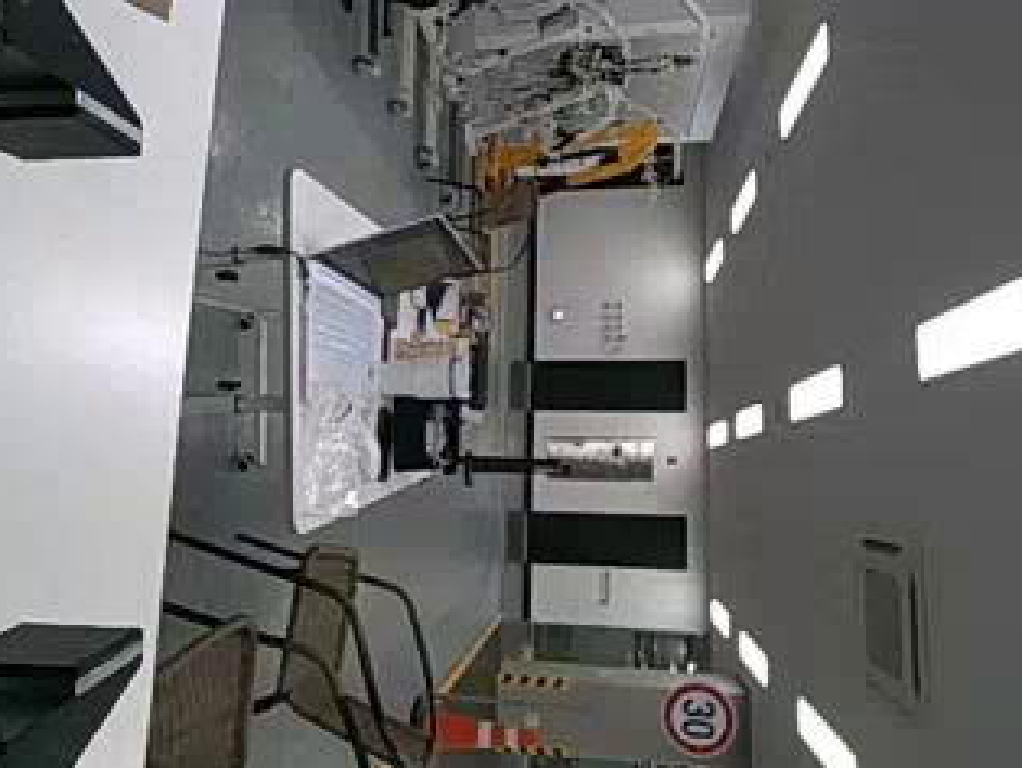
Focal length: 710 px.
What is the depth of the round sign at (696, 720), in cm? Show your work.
Real span ≈ 42.4 cm
Opposite edges: (665, 720), (733, 720)
Apparent span = 733 - 665 = 68 px
Depth = focal length * real span / apparent span = 710 * 42.4 / 68 = 442.7 cm
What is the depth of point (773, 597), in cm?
626.4
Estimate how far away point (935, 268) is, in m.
3.311
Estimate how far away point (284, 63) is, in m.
2.750
